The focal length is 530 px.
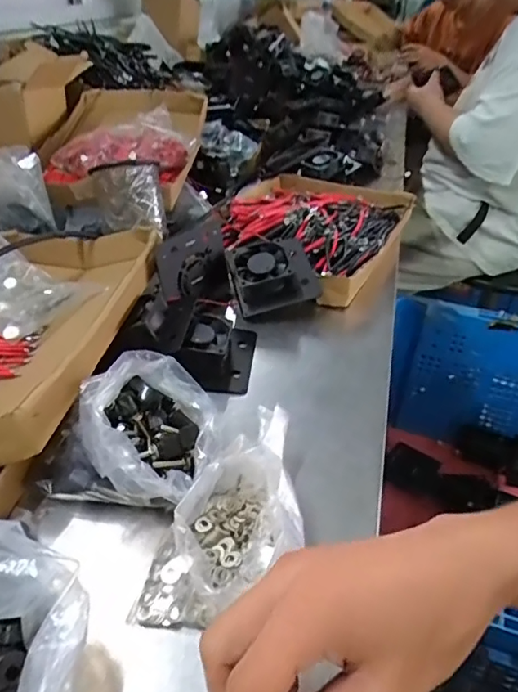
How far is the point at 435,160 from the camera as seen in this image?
141.8 centimetres

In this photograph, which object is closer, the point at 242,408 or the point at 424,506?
the point at 242,408

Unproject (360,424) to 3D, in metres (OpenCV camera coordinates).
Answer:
(0.085, 0.065, 0.447)

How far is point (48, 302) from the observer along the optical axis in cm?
56.3

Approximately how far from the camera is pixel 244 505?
374 millimetres

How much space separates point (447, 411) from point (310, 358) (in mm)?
648

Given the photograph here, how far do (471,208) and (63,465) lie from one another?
3.741 feet

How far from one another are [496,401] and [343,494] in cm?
74.7

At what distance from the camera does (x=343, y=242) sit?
26.20 inches

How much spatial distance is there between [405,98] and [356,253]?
4.228 ft

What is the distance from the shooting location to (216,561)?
0.342 metres

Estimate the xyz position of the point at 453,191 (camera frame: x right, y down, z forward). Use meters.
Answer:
(0.474, -0.376, 1.302)

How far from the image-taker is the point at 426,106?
1495 mm

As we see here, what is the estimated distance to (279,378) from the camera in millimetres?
506

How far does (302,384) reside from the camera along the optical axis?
501mm

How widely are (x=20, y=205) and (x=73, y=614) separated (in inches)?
22.86

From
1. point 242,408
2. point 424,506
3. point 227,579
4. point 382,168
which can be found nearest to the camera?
point 227,579

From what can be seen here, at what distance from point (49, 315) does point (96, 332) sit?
0.143 m

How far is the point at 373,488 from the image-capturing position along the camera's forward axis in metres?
0.383

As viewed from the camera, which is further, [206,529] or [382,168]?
[382,168]

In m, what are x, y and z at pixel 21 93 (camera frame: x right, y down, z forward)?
(-0.367, -0.389, 0.824)

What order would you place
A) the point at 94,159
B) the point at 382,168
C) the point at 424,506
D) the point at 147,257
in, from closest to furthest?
the point at 147,257 < the point at 94,159 < the point at 424,506 < the point at 382,168

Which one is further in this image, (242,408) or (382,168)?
(382,168)
